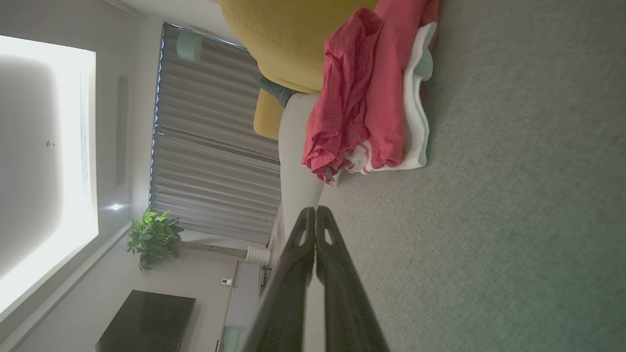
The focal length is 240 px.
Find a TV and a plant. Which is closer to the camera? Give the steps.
TV: pixel (146, 328), depth ≈ 239.9 cm
Plant: pixel (153, 235), depth ≈ 321.9 cm
Depths: 239.9 < 321.9
Closer to the camera: TV
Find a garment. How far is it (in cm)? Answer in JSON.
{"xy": [418, 71], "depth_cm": 18.6}
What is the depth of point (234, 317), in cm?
252.1
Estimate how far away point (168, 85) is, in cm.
336.8
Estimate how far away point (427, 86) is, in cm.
20.1
